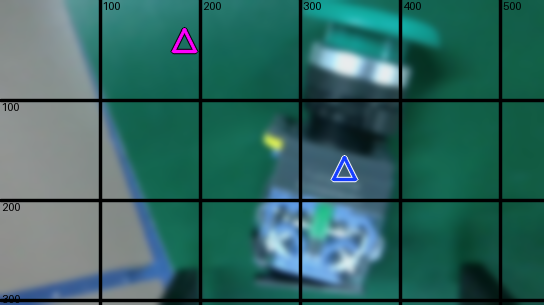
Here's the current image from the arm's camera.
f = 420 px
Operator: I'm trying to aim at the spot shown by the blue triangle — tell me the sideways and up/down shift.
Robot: Move 0.1cm right and 5.2cm up to align with the spot shown by the blue triangle.
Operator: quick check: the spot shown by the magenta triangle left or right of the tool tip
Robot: That's left.
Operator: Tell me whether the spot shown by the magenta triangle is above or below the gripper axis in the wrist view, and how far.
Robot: A correction of 8.7cm up.
